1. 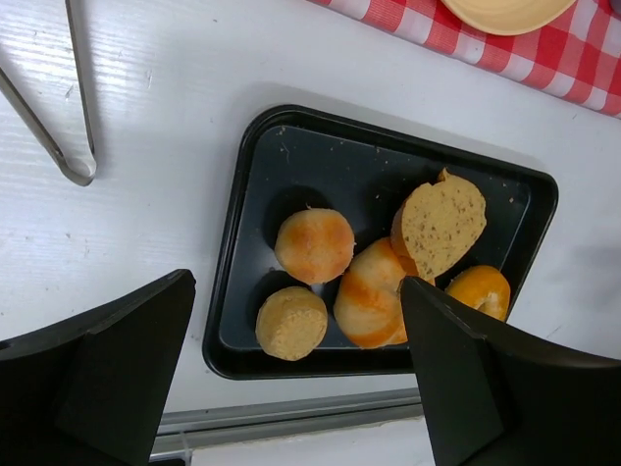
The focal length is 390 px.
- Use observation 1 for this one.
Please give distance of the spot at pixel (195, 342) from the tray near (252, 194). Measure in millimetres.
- ~143 millimetres
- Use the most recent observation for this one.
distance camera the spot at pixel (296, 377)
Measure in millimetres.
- ~364 millimetres
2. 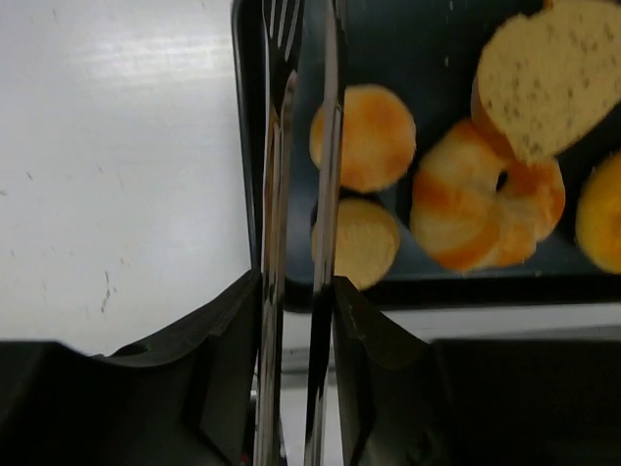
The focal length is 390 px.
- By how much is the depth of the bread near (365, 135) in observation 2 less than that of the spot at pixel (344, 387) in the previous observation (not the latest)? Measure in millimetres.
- 192 millimetres
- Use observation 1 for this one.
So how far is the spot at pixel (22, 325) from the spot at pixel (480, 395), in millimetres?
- ~324 millimetres
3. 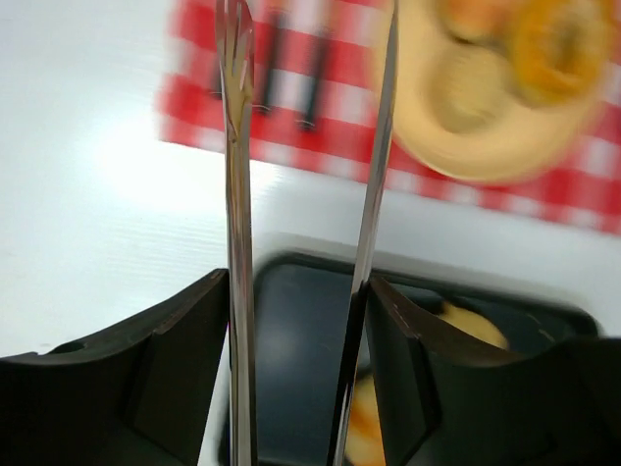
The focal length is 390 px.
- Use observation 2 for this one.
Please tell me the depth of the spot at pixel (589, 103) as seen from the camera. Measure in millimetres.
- ~228 millimetres
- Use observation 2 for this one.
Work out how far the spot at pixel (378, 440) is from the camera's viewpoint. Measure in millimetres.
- ~62 millimetres
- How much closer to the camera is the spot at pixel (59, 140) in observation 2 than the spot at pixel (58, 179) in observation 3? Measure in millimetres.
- 74 millimetres
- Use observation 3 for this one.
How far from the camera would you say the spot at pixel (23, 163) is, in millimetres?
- ~332 millimetres
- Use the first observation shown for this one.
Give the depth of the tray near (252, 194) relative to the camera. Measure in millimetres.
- ~307 millimetres
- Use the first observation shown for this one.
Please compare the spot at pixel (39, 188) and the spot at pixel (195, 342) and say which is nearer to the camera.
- the spot at pixel (39, 188)
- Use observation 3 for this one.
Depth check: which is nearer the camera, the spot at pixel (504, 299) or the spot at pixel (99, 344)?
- the spot at pixel (99, 344)
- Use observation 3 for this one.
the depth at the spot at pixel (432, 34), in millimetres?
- ~315 millimetres
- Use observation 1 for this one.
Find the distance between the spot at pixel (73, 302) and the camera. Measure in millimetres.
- ~289 millimetres
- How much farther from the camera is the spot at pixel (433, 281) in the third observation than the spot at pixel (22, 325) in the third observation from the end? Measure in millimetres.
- 66 millimetres
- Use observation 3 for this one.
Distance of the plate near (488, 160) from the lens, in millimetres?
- ~331 millimetres
